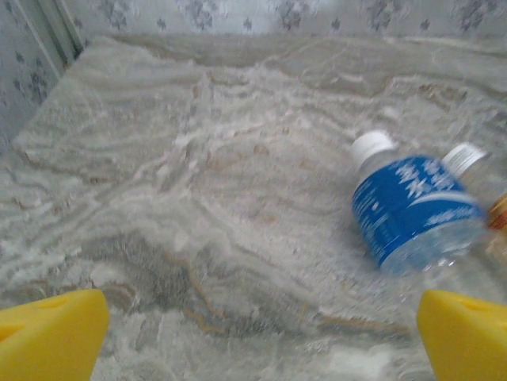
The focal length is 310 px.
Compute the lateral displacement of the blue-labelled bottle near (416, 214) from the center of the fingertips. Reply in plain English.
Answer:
Approximately 8.2 cm to the right.
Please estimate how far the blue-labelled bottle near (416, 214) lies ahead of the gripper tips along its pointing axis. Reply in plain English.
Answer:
Looks like 7.4 cm.
